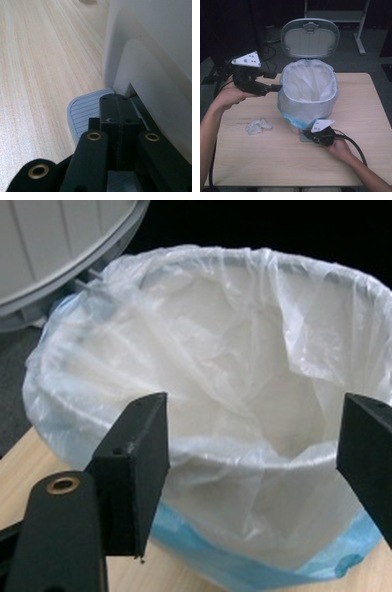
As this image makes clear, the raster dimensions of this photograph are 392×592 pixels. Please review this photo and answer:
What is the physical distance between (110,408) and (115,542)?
11.4 centimetres

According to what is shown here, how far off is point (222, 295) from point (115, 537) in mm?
250

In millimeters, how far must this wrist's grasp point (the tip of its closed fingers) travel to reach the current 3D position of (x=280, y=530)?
80

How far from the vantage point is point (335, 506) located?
0.16 m

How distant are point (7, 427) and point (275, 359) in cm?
139.6

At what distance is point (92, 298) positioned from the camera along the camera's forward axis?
0.25 metres

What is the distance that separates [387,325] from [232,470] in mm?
134

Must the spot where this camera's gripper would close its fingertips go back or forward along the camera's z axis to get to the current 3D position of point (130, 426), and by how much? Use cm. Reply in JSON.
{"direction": "back", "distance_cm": 2.8}

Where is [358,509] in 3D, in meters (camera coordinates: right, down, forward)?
(0.082, 0.057, 0.172)

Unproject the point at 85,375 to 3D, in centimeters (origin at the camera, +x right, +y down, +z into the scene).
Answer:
(-7.1, -1.3, 23.7)

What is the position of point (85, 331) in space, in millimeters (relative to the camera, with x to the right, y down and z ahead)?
(-72, -43, 241)

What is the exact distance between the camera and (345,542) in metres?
0.21

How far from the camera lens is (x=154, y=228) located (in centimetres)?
164.8

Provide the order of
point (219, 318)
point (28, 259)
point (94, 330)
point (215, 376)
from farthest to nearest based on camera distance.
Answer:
point (215, 376)
point (219, 318)
point (94, 330)
point (28, 259)

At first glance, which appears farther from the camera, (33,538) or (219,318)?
(219,318)

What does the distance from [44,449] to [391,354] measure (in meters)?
0.44

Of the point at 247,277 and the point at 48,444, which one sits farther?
the point at 247,277

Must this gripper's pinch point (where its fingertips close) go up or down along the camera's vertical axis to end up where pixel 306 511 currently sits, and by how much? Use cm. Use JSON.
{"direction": "down", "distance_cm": 4.5}

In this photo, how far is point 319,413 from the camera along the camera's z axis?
0.29 meters

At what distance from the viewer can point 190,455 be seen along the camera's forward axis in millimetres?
154

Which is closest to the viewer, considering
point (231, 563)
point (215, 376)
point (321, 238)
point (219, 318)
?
point (231, 563)

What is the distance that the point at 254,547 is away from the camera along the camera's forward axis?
0.562 ft

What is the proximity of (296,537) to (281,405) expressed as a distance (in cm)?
20.1

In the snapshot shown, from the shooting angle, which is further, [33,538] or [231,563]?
[231,563]

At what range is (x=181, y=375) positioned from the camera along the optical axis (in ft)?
1.12

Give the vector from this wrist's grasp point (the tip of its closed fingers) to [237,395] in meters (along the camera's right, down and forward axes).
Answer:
(0.026, -0.008, 0.257)

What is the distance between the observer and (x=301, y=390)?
0.981 feet
